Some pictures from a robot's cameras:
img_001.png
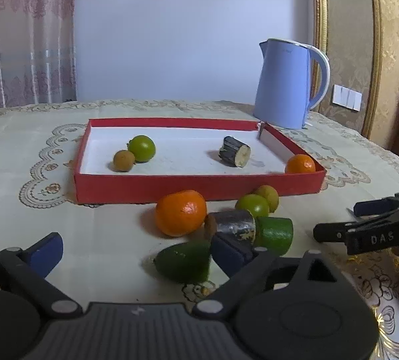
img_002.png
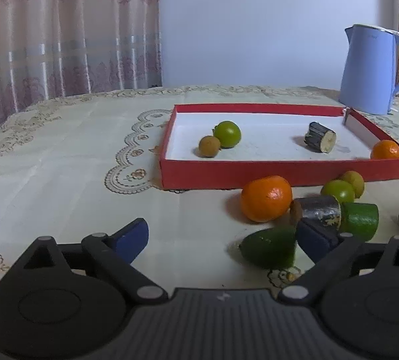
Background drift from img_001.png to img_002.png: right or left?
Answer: Right
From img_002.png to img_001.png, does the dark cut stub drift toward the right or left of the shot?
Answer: Left
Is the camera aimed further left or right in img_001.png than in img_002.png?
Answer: Right
